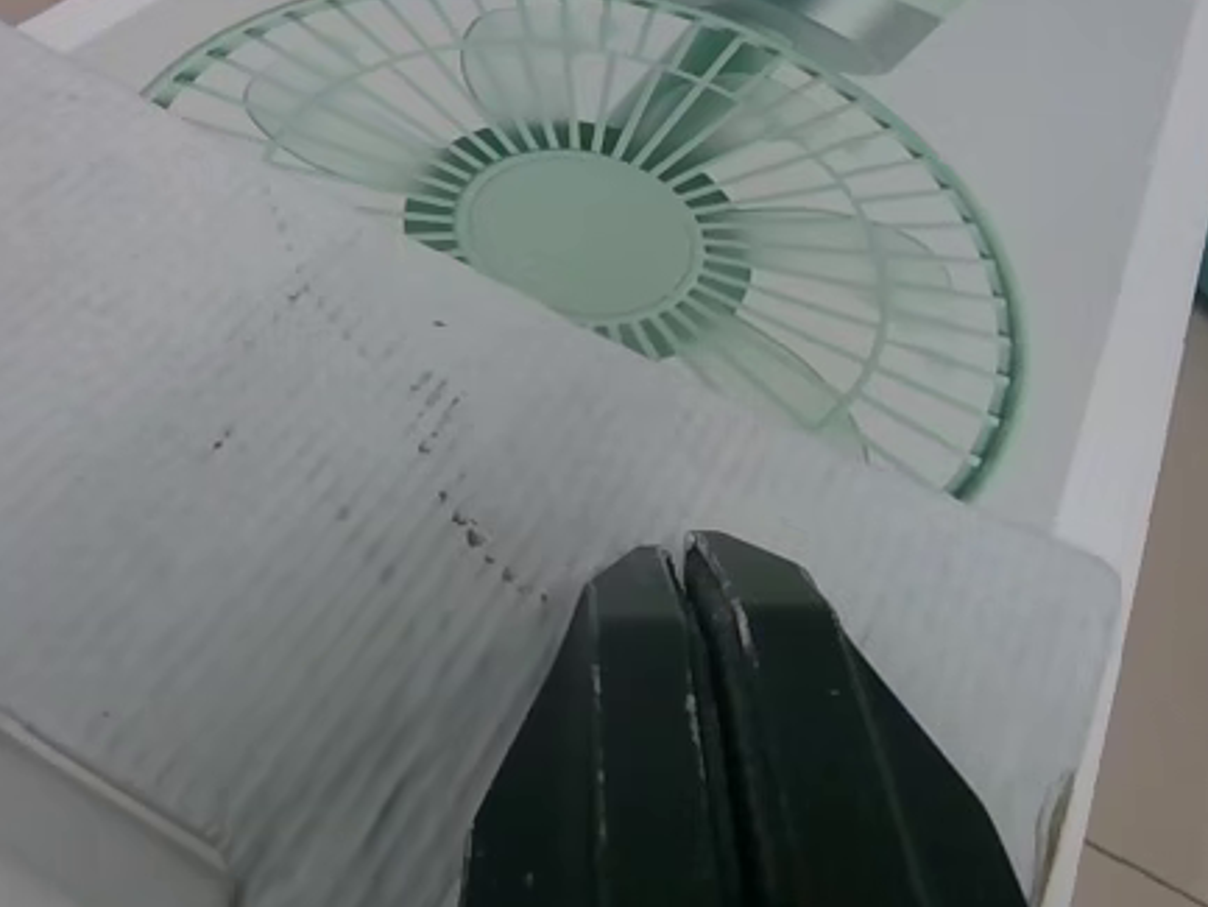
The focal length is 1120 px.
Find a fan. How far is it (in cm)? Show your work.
Pixel: (631, 157)
Endpoints: (295, 0), (1013, 342)
Size in the image = sqrt((1013 - 295)^2 + (342 - 0)^2) = 795 px
Physical size ≈ 10.8 cm
Depth = focal length * physical size / size in the image = 1120 * 10.8 / 795 = 15.2 cm
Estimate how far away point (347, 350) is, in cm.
11.9
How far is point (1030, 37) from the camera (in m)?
0.179
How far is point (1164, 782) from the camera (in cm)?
20.7
